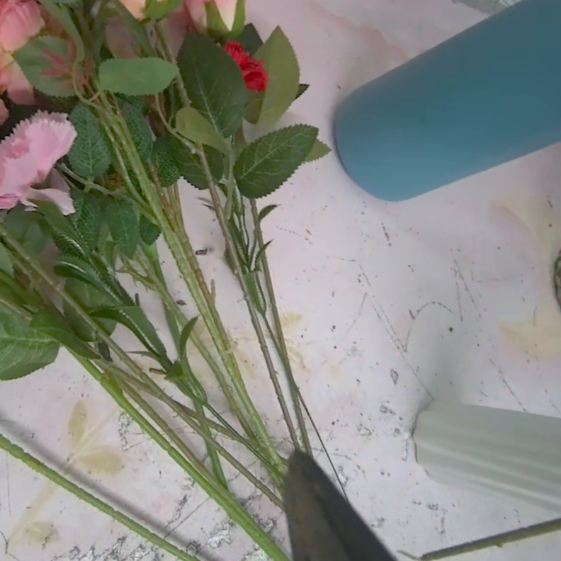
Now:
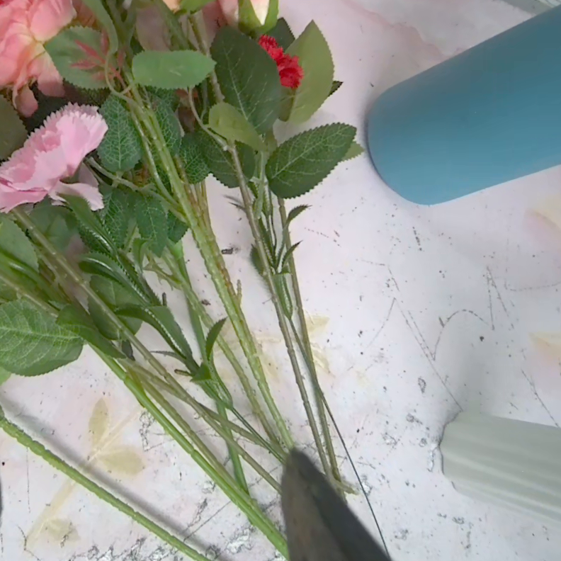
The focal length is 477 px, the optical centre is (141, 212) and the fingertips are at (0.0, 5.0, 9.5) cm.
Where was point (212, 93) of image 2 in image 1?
[179, 98]
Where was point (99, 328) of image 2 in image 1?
[74, 330]
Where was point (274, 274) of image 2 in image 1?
[246, 272]
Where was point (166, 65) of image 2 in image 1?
[132, 72]
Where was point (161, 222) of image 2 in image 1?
[132, 224]
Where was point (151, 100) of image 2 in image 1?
[121, 106]
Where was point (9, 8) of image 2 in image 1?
out of view
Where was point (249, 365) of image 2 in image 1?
[223, 362]
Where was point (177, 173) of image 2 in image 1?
[148, 176]
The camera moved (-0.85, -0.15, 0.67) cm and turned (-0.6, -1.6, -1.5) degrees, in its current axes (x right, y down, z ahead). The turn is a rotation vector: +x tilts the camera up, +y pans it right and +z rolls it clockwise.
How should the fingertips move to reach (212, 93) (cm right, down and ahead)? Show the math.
In image 1: (179, 98)
Lens distortion: small
Without the rotation = (179, 98) rotated by (0.6, 1.6, 1.5) degrees = (196, 94)
Parallax in x = 196 − 212 = -16 px
Pixels from centre = 196 − 141 = 55 px
Depth = (focal length × move right − pixels from centre × move ahead) / parallax = (477 × (-0.85) − 55 × 0.67) / (-16) = (-405.45 − 36.85) / (-16) = -442.3 / (-16) = 27.6 cm
Right of the camera ≈ 4.1 cm
Down from the camera ≈ -6.5 cm
Offset = (right, down, depth) − fingertips = (4.1, -6.5, 27.6) − (0.0, 5.0, 9.5) = (4.1, -11.5, 18.1) cm
Between the fingers? no
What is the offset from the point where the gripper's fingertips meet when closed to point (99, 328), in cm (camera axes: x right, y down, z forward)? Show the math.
In image 1: (74, 330)
Lens distortion: small
Without the rotation = (74, 330) rotated by (0.6, 1.6, 1.5) degrees = (85, 323)
Parallax in x = 85 − 99 = -14 px
Pixels from centre = 85 − 141 = -56 px
Depth = (focal length × move right − pixels from centre × move ahead) / parallax = (477 × (-0.85) − (-56) × 0.67) / (-14) = (-405.45 − (-37.52)) / (-14) = -367.93 / (-14) = 26.3 cm
Right of the camera ≈ -2.3 cm
Down from the camera ≈ 6.0 cm
Offset = (right, down, depth) − fingertips = (-2.3, 6.0, 26.3) − (0.0, 5.0, 9.5) = (-2.3, 1.0, 16.8) cm
Between the fingers? no
